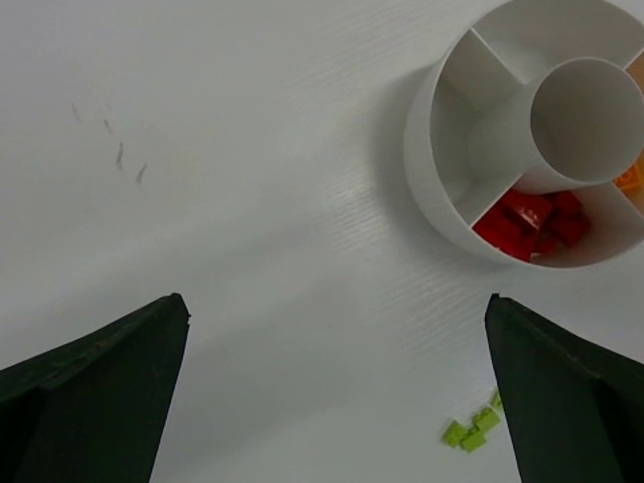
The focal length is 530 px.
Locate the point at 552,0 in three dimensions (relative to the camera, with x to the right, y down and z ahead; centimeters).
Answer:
(12.5, -13.0, 27.3)

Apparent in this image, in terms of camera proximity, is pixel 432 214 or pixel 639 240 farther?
pixel 432 214

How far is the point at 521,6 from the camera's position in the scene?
27.5 cm

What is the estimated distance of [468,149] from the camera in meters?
0.334

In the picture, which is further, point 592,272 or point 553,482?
point 592,272

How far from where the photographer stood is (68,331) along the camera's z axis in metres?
0.348

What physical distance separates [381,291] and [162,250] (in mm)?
148

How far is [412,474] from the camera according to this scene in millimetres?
360

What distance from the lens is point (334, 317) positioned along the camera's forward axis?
356 mm

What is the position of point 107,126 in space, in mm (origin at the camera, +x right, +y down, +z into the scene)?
(-138, -74, 347)

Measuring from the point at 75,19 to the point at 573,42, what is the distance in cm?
31.3

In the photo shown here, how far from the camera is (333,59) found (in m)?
0.353

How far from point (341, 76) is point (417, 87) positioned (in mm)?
53

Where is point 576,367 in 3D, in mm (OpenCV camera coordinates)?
(44, 22, 87)

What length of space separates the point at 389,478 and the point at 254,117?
0.263 metres

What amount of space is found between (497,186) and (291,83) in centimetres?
15.6

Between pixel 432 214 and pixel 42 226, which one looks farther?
pixel 42 226

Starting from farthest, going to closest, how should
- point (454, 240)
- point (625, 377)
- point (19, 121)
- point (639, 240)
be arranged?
point (19, 121) → point (454, 240) → point (639, 240) → point (625, 377)

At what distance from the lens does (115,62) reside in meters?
0.347

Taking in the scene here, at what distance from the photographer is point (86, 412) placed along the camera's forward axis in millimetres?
99

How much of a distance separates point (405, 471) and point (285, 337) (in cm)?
12.6

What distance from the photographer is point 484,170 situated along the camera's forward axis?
30.7cm

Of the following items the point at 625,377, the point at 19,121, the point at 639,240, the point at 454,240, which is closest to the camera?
the point at 625,377
